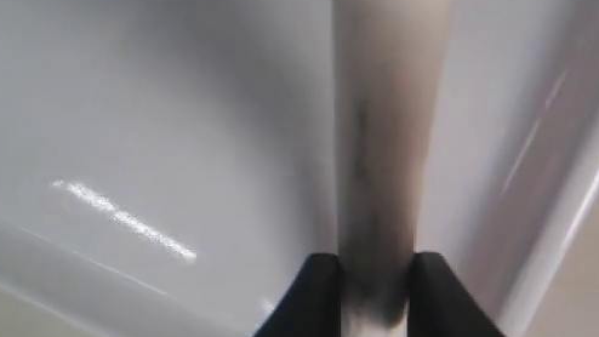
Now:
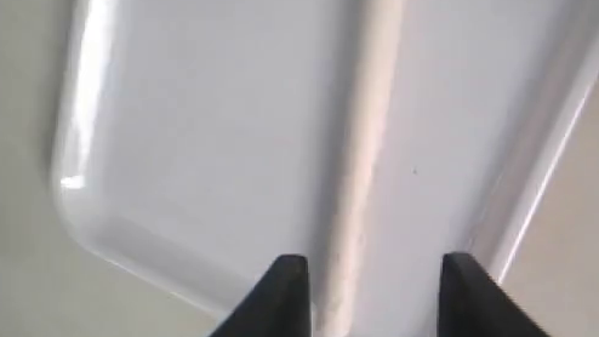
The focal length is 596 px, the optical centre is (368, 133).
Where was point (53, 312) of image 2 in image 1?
out of view
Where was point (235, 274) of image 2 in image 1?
[156, 292]
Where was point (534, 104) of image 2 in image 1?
[577, 49]
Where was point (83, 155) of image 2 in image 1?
out of view
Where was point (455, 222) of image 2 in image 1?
[451, 232]
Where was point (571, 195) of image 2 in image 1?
out of view
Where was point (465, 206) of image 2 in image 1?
[464, 210]
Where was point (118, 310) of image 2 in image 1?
[28, 327]
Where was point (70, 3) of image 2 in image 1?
out of view
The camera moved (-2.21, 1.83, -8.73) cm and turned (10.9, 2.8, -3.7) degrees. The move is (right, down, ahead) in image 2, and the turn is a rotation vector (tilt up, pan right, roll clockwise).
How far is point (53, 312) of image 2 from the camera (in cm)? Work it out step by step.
Same point in image 1: out of view, so can't triangulate
Estimated depth ≈ 29.8 cm
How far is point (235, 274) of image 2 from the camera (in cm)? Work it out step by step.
Same point in image 1: (156, 292)
Lens distortion: small
Corrected for the turn = (156, 292) rotated by (-10.9, -2.8, 3.7) degrees = (91, 409)
Parallax in x = 91 − 235 = -144 px
Pixels from centre = 91 − 368 = -277 px
Depth = (focal length × move right − pixels from centre × move ahead) ÷ parallax = (596 × (-2.21) − (-277) × (-8.73)) ÷ (-144) = (-1317.16 − 2418.21) ÷ (-144) = -3735.37 ÷ (-144) = 25.9 cm
